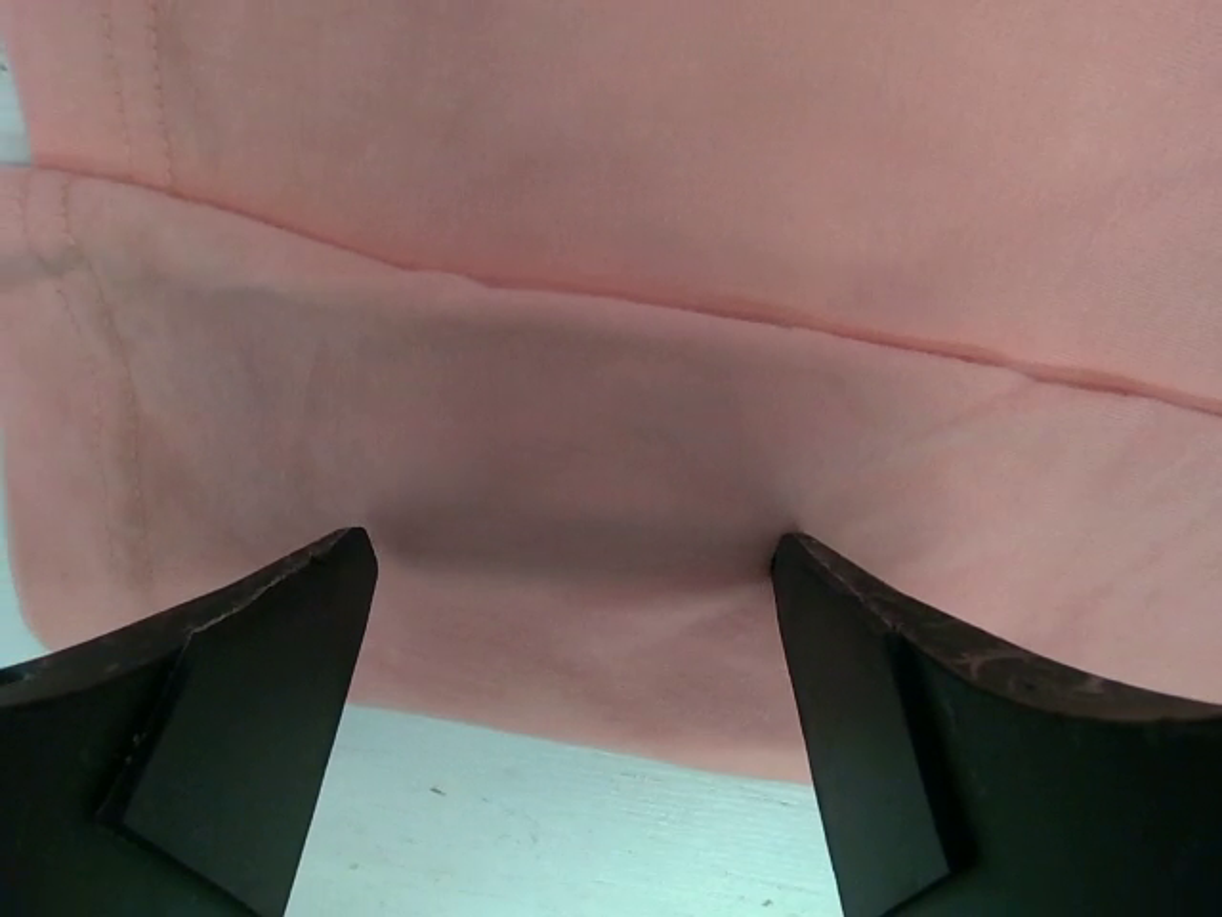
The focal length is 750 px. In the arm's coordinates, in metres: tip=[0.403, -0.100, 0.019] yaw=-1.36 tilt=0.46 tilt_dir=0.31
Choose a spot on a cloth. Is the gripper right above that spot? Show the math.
Cloth: at (611, 285)
Where the gripper would land: (571, 542)
Gap right in the image ≈ 0.008 m
Gap up in the image ≈ 0.051 m
Image right, in the arm's axes = (cos(yaw), sin(yaw)) = (cos(-1.36), sin(-1.36)) = (0.209, -0.978)
Image up, in the arm's axes = (-sin(yaw), cos(yaw)) = (0.978, 0.209)
Move = gap right × image right + gap up × image up = 0.008 × (0.209, -0.978) + 0.051 × (0.978, 0.209) = (0.052, 0.003) m
New position = tip + move = (0.403, -0.100) + (0.052, 0.003) = (0.455, -0.097) m
Length of the move = √(0.052² + 0.003²) = 0.052 m
Lined up (within 0.02 m)? 0.052 ≥ 0.02, so no
